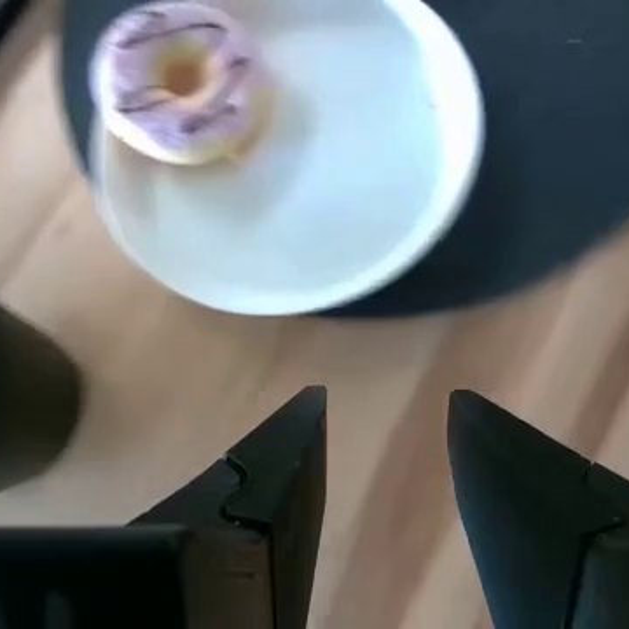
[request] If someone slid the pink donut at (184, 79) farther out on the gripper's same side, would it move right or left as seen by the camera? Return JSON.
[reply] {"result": "left"}
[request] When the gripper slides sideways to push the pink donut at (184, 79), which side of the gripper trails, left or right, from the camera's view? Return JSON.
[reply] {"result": "right"}
